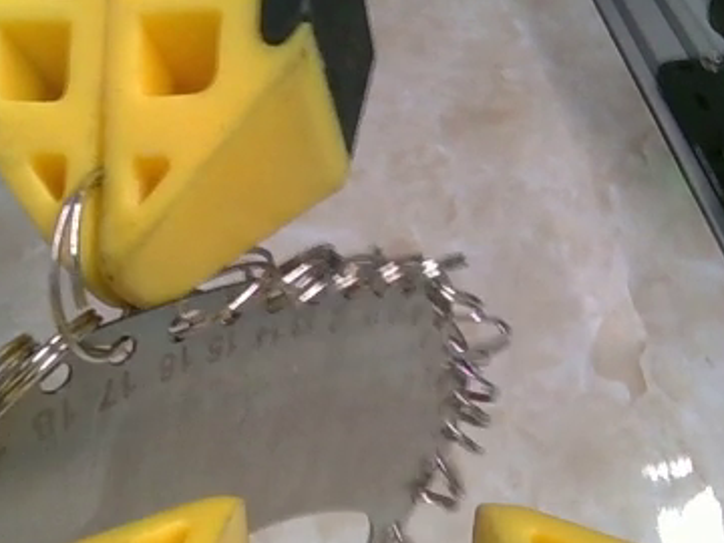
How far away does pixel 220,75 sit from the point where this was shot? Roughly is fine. Roughly 9 cm
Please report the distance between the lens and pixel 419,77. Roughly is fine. Roughly 54 cm
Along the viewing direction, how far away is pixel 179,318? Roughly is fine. Roughly 10 cm
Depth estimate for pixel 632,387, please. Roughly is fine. Roughly 38 cm
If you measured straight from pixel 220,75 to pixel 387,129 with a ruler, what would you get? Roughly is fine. Roughly 42 cm
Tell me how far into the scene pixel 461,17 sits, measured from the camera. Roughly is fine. Roughly 58 cm
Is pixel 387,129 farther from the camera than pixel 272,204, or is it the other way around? Pixel 387,129
